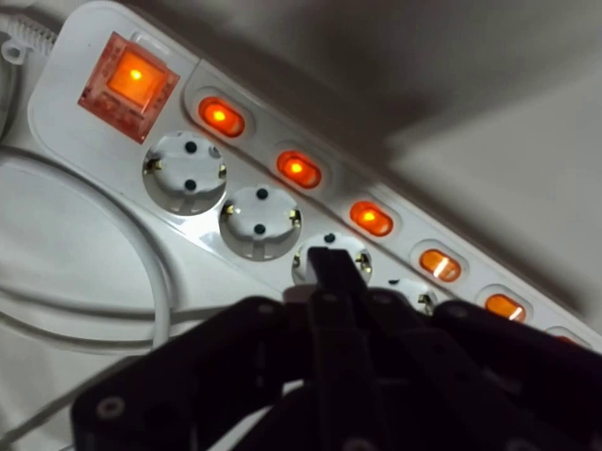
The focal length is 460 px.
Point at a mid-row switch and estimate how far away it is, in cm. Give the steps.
Location: (372, 218)
Opposite edges: (352, 204), (390, 232)
Size in the image = √((390 - 352)² + (232 - 204)²) = 47 px
Real size ≈ 2.3 cm
Depth = focal length · real size / size in the image = 460 · 2.3 / 47 = 22.5 cm
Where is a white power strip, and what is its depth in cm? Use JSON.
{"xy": [63, 93], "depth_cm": 19.9}
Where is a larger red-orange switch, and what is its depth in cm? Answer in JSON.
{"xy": [135, 80], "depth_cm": 19.7}
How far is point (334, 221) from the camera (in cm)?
21.7
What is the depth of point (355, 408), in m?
0.08
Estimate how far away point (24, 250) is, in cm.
27.1
